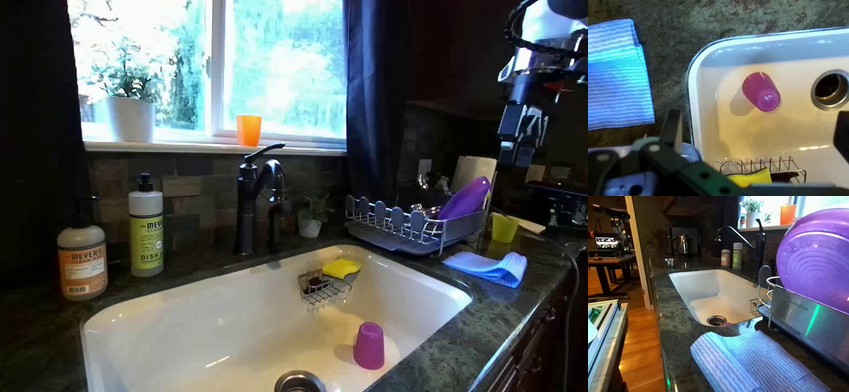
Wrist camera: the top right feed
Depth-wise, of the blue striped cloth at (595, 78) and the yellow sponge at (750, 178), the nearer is the blue striped cloth.
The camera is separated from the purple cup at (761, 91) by 62 centimetres.
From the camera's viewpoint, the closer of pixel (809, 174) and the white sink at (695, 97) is the white sink at (695, 97).
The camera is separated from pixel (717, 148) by 74 centimetres.
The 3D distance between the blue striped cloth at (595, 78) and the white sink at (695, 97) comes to 16 centimetres.
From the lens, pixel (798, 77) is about 71 centimetres away.
